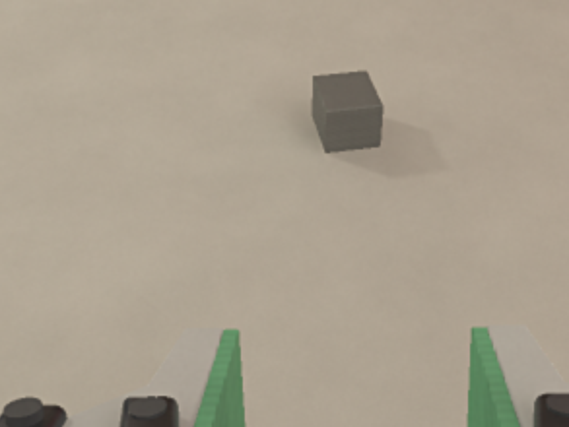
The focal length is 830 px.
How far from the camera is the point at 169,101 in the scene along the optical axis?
0.399 meters

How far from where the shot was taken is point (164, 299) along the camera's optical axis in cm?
30.4

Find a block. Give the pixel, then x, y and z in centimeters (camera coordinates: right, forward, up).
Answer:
(346,111), at (2.7, 35.3, 4.3)

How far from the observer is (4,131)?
383mm

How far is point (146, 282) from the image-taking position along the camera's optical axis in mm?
311

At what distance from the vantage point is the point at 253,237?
1.074ft
